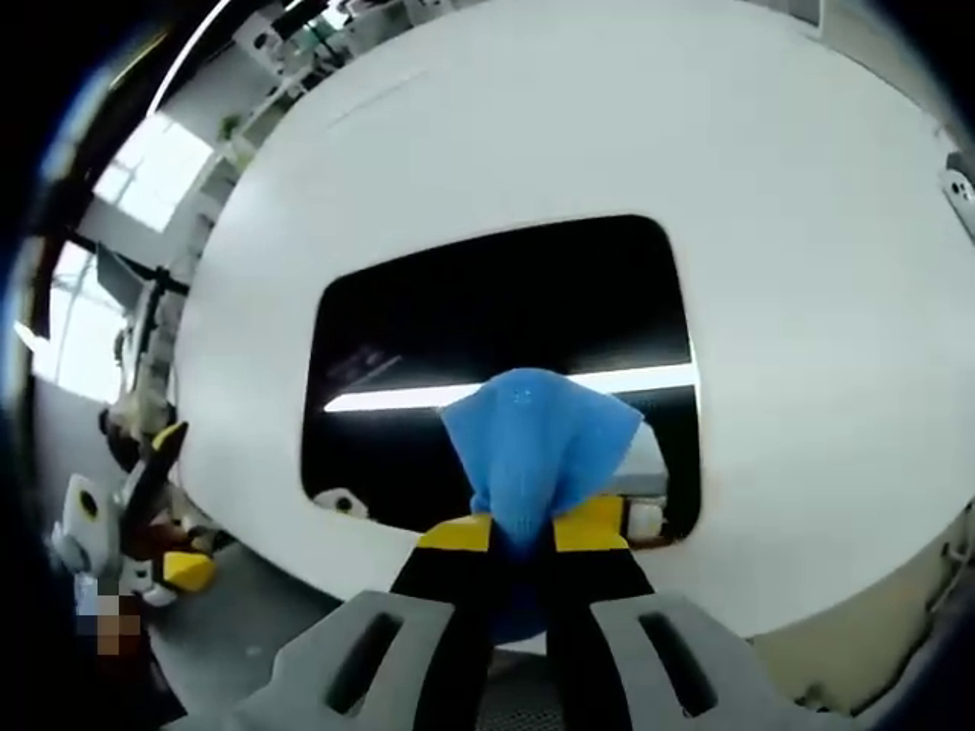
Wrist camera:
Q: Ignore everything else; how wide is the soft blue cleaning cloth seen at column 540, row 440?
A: Approximately 5.5 cm.
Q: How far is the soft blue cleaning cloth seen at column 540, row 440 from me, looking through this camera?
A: Its depth is about 10.1 cm.
